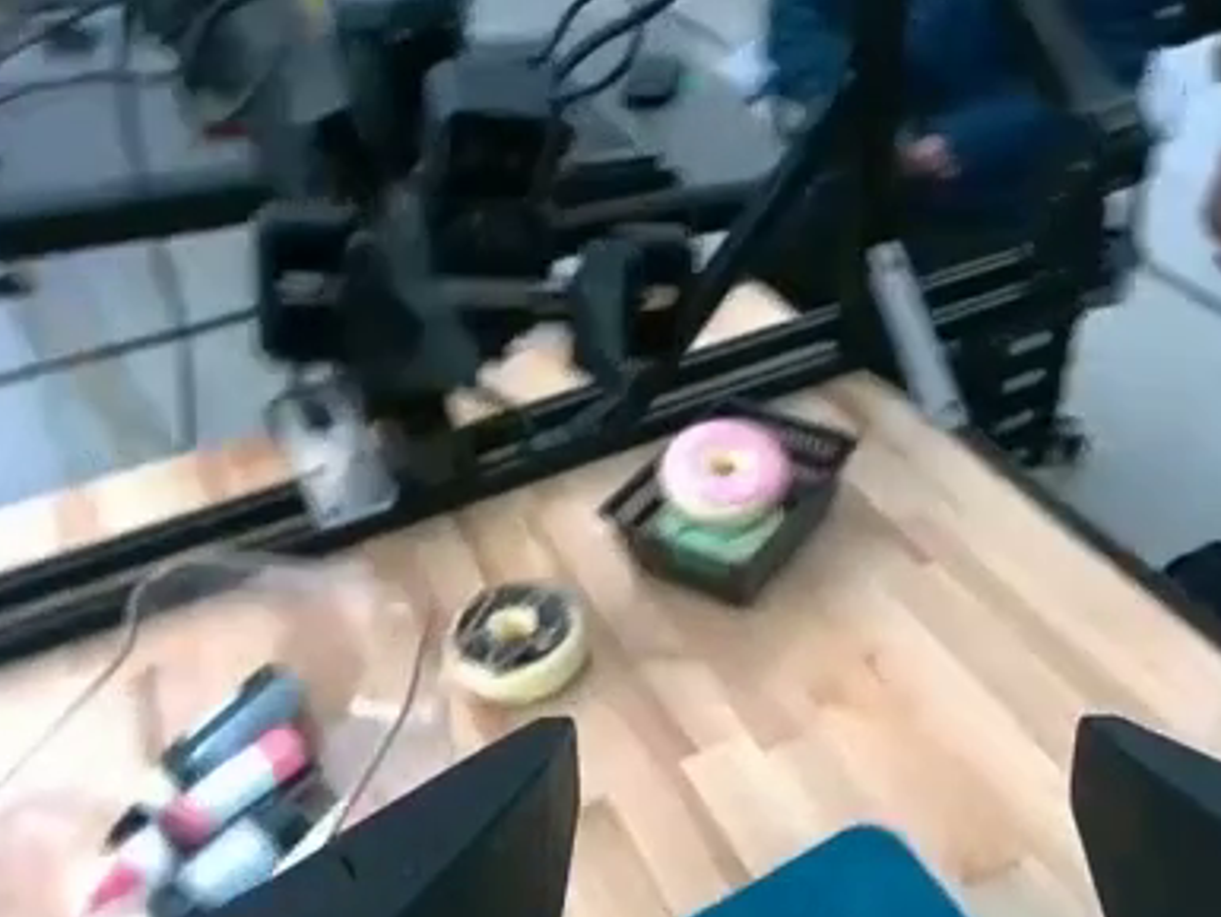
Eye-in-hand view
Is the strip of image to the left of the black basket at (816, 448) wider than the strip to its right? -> yes
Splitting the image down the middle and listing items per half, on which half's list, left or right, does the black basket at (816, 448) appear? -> right
